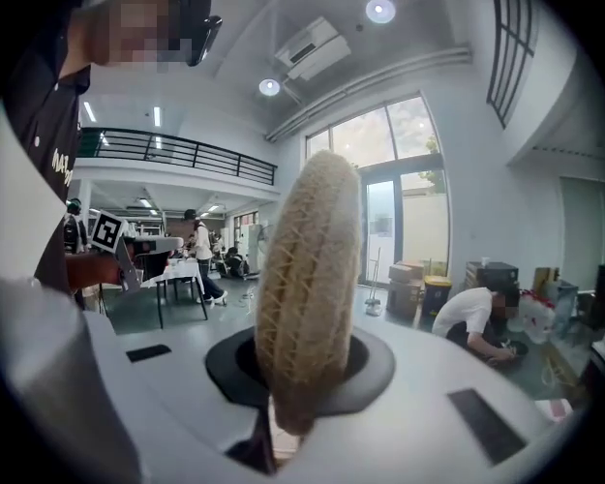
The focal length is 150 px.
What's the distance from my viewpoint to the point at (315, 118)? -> The point at (315, 118) sits about 355.7 cm away.
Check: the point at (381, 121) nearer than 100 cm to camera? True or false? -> false
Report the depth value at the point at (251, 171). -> It's roughly 437.1 cm from the lens.
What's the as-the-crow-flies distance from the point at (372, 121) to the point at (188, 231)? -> It comes to 963.5 cm.
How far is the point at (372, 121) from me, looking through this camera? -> Depth: 274.3 cm.
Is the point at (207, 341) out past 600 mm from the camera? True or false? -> true
